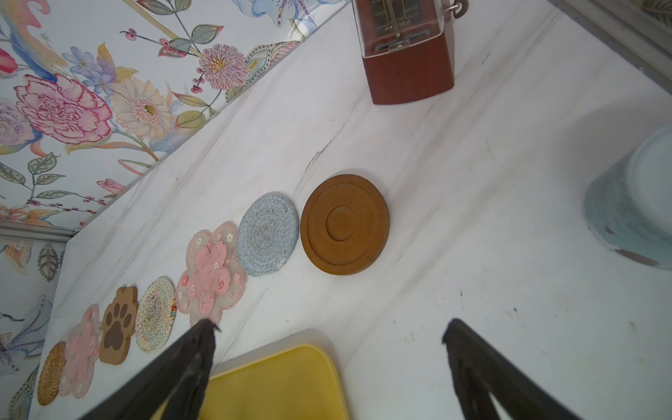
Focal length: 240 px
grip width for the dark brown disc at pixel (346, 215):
10.7 cm
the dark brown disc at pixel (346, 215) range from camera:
27.1 cm
